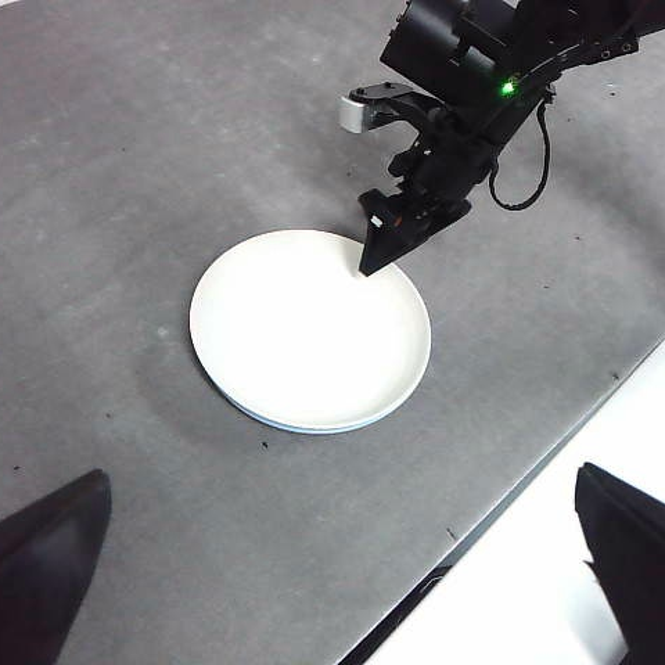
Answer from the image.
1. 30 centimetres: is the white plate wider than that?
no
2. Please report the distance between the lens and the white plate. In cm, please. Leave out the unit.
53.7
